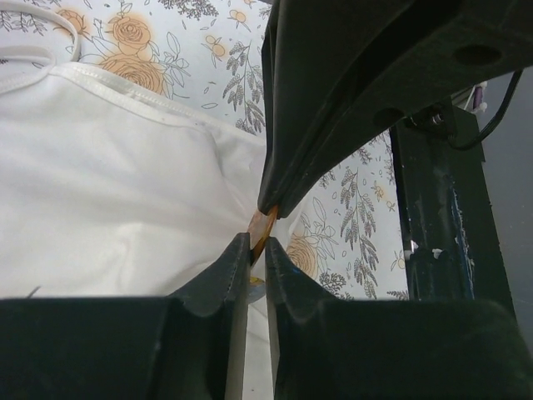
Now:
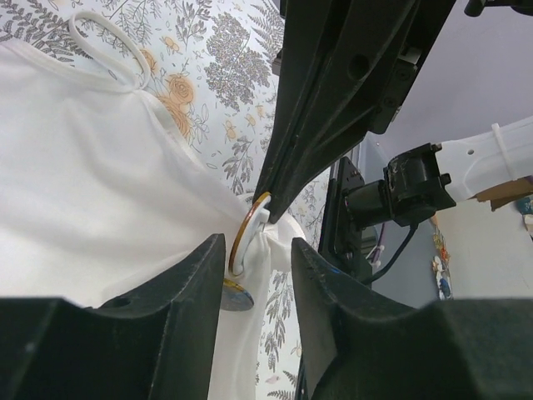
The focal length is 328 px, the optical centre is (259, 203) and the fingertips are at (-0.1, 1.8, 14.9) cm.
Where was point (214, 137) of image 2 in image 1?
[198, 67]
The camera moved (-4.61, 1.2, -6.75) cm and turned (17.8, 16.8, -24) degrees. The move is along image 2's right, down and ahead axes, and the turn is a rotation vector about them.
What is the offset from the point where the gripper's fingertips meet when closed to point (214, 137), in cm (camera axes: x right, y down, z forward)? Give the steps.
In image 1: (198, 67)
Lens distortion: small
Without the rotation = (198, 67) rotated by (-17.8, -16.8, 24) degrees = (144, 136)
Parallax in x = 144 - 214 = -70 px
Pixels from centre = 144 - 259 = -115 px
Depth = (focal length * move right - pixels from centre * move ahead) / parallax = (328 * (-4.61) - (-115) * (-6.75)) / (-70) = (-1512.08 - 776.25) / (-70) = -2288.33 / (-70) = 32.7 cm
Right of the camera = (x - centre x) * depth / focal length = (214 - 259) * 32.7 / 328 = -4.5 cm
Down from the camera = (y - centre y) * depth / focal length = (137 - 203) * 32.7 / 328 = -6.6 cm
From the fingertips = (right, down, depth) - fingertips = (-4.5, -6.6, 32.7) - (-0.1, 1.8, 14.9) = (-4.4, -8.4, 17.8) cm
Between the fingers? no
